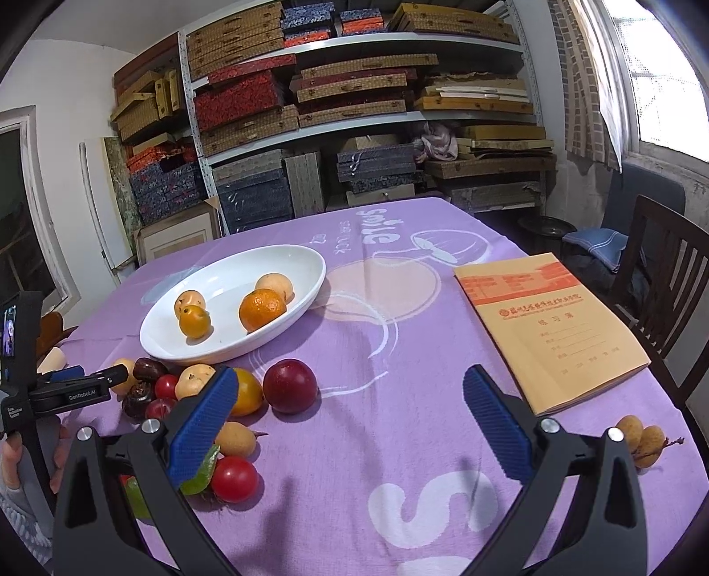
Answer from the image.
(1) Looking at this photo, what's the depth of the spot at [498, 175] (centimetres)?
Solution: About 121.5cm.
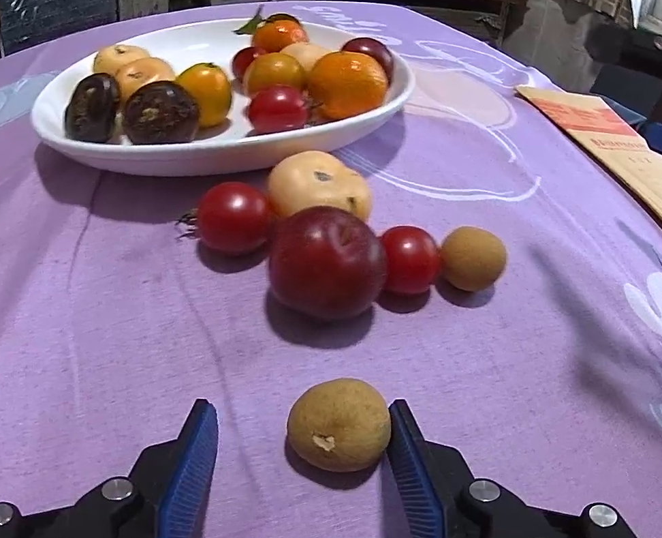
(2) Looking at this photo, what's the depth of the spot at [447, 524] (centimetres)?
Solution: About 6.4cm.
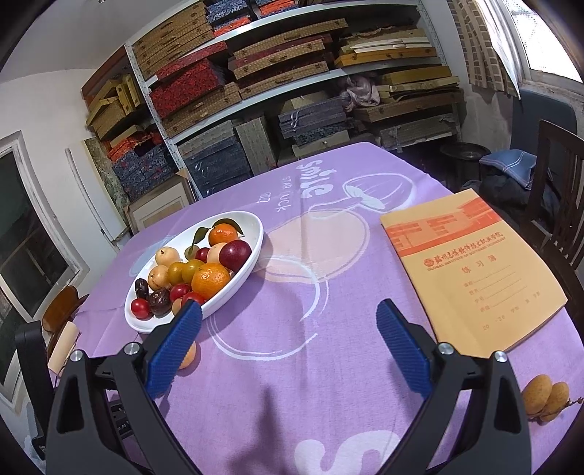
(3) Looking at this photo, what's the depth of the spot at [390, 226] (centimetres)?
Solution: About 25.2cm.
